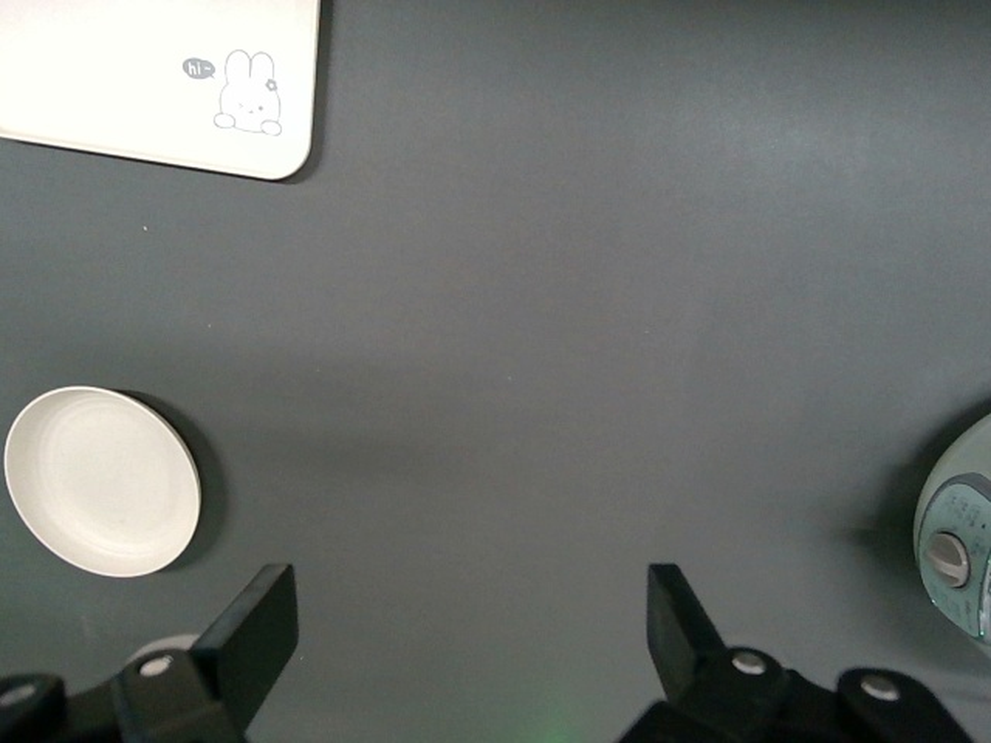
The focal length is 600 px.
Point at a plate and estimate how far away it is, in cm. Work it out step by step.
Pixel: (101, 472)
Opposite edges: (27, 405), (177, 555)
Size in the image = sqrt((177 - 27)**2 + (555 - 405)**2) = 212 px
Actual size ~ 19.9 cm
Depth = focal length * actual size / size in the image = 600 * 19.9 / 212 = 56.3 cm
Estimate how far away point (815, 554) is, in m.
0.55
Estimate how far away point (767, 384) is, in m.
0.51
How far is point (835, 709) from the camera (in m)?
0.10
